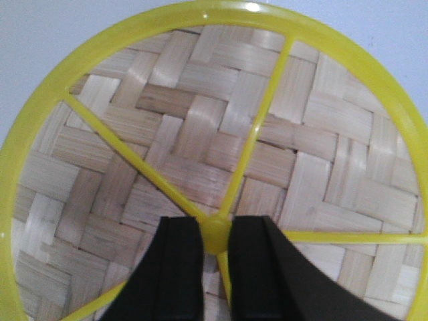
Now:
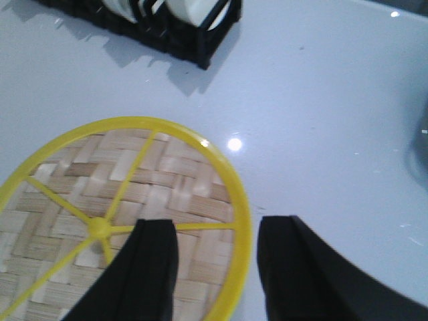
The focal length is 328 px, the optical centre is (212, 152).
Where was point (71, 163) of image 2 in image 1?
[146, 84]
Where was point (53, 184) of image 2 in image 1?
[116, 120]
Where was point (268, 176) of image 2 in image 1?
hidden
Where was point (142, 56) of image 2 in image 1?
out of view
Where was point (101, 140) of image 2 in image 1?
[195, 45]
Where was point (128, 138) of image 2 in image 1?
[247, 49]
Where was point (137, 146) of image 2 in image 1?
[265, 67]
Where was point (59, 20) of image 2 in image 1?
out of view
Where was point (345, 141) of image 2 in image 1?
out of view
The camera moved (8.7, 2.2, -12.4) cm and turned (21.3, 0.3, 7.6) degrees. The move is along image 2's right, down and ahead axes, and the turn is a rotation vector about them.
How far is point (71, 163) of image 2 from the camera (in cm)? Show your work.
Same point in image 1: (146, 84)
Lens distortion: small
Corrected for the turn = (146, 84) rotated by (-21.3, -0.3, -7.6) degrees = (144, 217)
Parallax in x = 144 − 71 = 73 px
Pixels from centre = 144 − 212 = -68 px
Depth = (focal length × move right − pixels from centre × move ahead) ÷ parallax = (328 × 8.7 − (-68) × (-12.4)) ÷ 73 = (2853.6 − 843.2) ÷ 73 = 2010.4 ÷ 73 = 27.5 cm
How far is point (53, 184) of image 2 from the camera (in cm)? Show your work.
Same point in image 1: (116, 120)
Lens distortion: small
Corrected for the turn = (116, 120) rotated by (-21.3, -0.3, -7.6) degrees = (115, 258)
Parallax in y = 258 − 184 = 74 px
Pixels from centre = 258 − 152 = 106 px
Depth = (focal length × move down − pixels from centre × move ahead) ÷ parallax = (328 × 2.2 − 106 × (-12.4)) ÷ 74 = (721.6 − (-1314.4)) ÷ 74 = 2036 ÷ 74 = 27.5 cm
